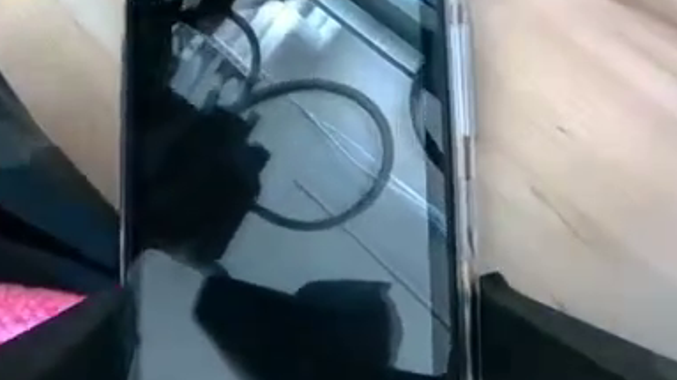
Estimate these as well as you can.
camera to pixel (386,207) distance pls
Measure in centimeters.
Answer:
11 centimeters
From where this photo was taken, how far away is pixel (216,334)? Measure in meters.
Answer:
0.11 meters
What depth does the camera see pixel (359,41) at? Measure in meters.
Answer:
0.11 meters
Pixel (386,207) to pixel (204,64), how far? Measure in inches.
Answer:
2 inches
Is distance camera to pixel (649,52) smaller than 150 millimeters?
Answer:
yep
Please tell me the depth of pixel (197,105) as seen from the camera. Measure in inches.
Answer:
5 inches
